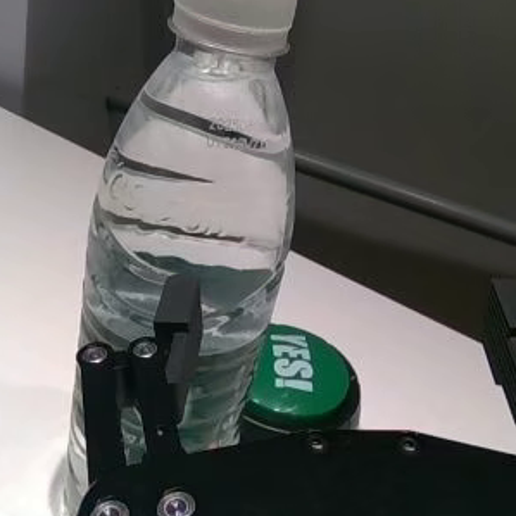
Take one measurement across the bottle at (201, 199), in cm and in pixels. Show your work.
Actual span ≈ 5.3 cm
Opposite edges: (103, 174), (290, 223)
Span in the image = √((290 - 103)² + (223 - 174)²) = 193 px
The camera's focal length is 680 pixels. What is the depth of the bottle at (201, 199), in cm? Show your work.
Distance from the camera = focal length × actual span / span in the image = 680 × 5.3 / 193 = 18.7 cm
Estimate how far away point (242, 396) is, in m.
0.23
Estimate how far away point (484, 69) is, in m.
0.86
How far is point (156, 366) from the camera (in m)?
0.14
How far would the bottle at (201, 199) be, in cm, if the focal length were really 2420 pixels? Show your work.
Distance from the camera = focal length × actual span / span in the image = 2420 × 5.3 / 193 = 66.5 cm
